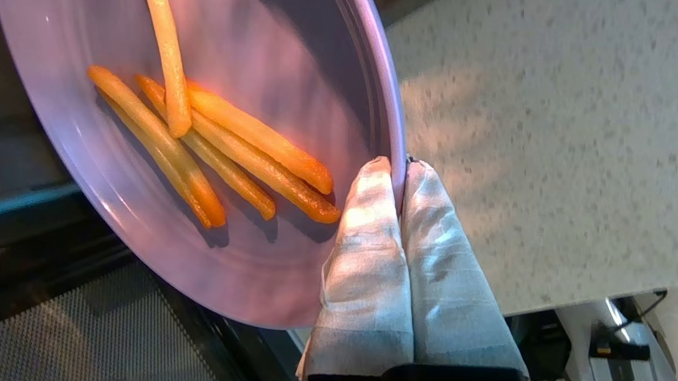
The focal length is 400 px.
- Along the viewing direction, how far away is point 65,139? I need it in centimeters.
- 21 centimetres
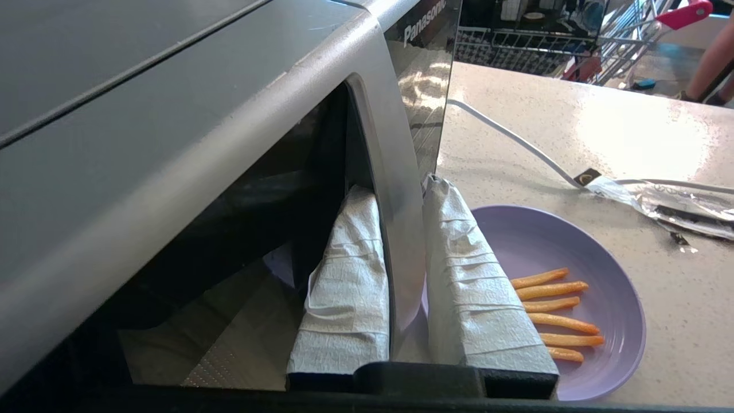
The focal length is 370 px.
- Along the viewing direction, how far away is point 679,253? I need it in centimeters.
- 39 centimetres
